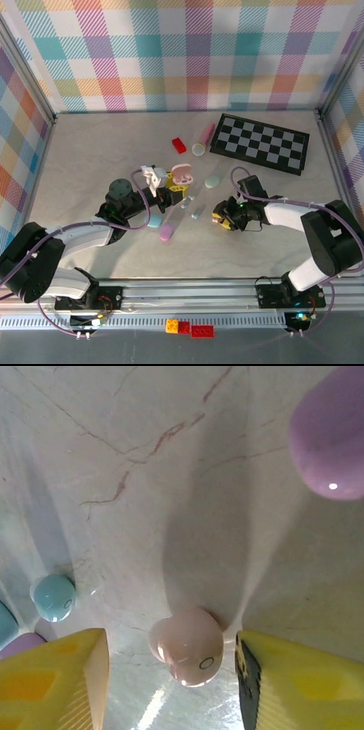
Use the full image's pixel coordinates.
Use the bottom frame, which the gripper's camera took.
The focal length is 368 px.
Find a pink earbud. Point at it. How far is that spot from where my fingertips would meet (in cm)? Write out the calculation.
Where the fingertips would meet: at (172, 647), depth ≈ 9.3 cm
Pink earbud: at (186, 646), depth ≈ 8.6 cm
Forward = object depth − fingertip depth = 8.6 − 9.3 = -0.7 cm
Right of the fingertips ≈ 0.3 cm
Down from the fingertips ≈ -0.3 cm
Straight-line distance = √(forward² + right² + down²) = √((-0.7)² + 0.3² + (-0.3)²) = 0.8 cm
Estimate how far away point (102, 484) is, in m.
0.10
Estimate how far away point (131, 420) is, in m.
0.08
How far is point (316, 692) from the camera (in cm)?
7.0
